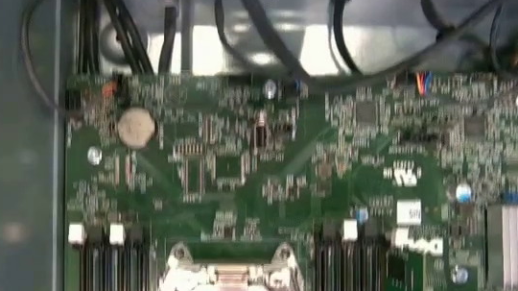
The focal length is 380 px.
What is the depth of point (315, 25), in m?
0.218
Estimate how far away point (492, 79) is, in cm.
20.3
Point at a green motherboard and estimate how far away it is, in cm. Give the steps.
Pixel: (376, 192)
Opposite edges: (68, 232), (508, 232)
Span in the image = 508 - 68 = 440 px
Actual span ~ 22.0 cm
Depth = focal length * actual span / span in the image = 380 * 22.0 / 440 = 19.0 cm
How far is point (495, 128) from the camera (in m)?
0.202
